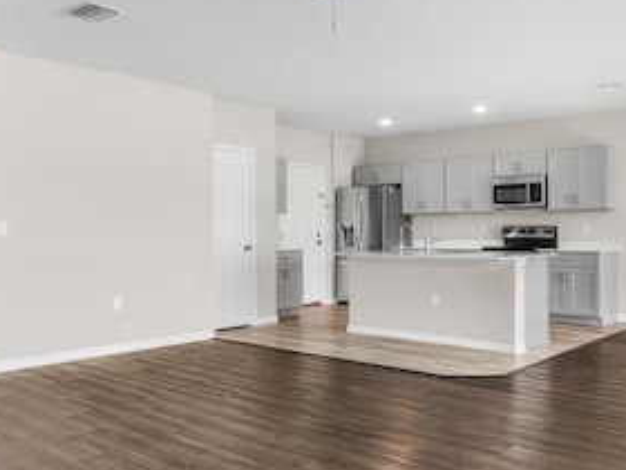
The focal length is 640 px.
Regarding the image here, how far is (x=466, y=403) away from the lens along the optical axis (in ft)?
13.8

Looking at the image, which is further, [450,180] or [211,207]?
[450,180]

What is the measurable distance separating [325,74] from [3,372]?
12.5ft

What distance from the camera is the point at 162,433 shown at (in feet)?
12.3

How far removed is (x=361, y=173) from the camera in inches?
404

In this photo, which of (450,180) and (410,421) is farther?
(450,180)

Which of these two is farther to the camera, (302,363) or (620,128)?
(620,128)

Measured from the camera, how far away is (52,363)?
227 inches

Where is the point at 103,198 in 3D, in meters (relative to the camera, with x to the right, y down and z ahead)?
(-1.92, -0.34, 6.17)

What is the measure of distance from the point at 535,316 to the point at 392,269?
5.23ft

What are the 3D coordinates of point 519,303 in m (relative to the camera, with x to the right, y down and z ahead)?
(1.96, 0.65, 5.90)

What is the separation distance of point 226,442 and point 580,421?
2094 mm

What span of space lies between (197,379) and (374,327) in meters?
2.53

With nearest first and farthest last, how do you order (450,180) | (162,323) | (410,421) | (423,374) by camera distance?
(410,421)
(423,374)
(162,323)
(450,180)

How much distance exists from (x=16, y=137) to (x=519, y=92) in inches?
193

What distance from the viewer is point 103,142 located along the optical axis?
20.3 feet

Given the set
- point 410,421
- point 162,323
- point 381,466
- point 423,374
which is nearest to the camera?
point 381,466

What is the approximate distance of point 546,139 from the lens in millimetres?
8391

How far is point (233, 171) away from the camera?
25.6 feet

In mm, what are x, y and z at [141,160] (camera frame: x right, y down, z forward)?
(-1650, -727, 6470)

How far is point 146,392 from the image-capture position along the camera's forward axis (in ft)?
15.4

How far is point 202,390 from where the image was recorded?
4.73 meters

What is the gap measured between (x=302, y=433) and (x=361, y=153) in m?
7.42
